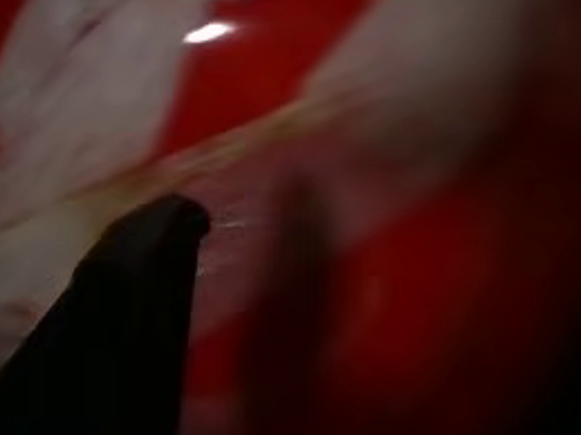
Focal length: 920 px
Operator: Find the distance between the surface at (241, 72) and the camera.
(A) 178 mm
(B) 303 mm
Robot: A
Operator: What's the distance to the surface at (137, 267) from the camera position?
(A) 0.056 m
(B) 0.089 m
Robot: B
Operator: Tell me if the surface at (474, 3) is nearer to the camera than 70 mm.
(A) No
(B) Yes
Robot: A
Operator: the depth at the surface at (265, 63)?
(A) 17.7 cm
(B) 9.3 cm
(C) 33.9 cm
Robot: A
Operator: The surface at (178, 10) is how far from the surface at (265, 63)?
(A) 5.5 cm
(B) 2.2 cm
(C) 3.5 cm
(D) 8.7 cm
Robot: B
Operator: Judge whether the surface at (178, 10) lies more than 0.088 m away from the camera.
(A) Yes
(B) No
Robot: A
